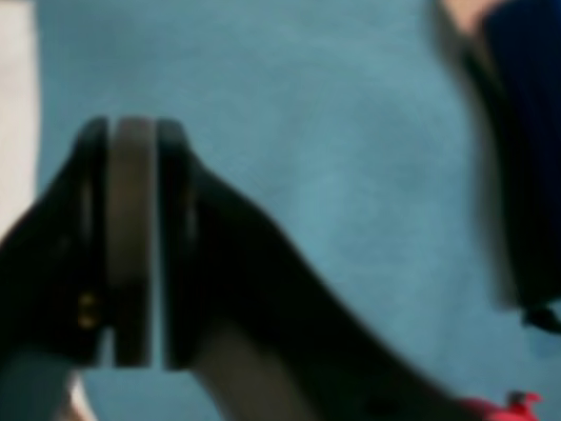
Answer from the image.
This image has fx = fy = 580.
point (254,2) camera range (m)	0.20
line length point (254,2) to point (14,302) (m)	0.16
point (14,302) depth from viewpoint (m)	0.07
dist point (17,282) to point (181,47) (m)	0.13
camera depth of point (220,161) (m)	0.19
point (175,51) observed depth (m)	0.18
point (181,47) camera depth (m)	0.19
